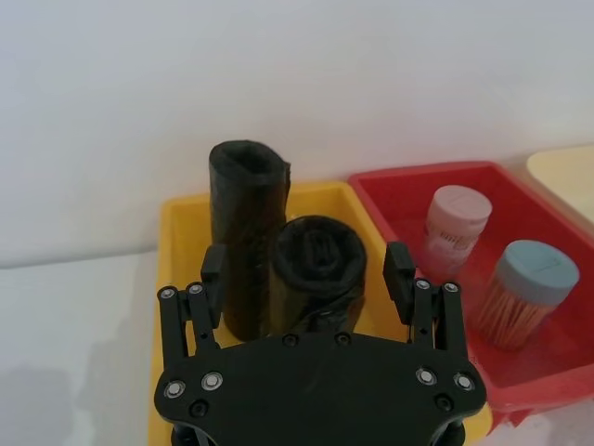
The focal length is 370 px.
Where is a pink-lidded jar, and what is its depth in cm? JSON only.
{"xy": [458, 213], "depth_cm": 33.4}
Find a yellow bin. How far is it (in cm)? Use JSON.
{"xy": [184, 241], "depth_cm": 36.5}
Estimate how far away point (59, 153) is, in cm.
31.5
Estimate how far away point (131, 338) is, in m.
0.315
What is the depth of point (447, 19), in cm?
31.2
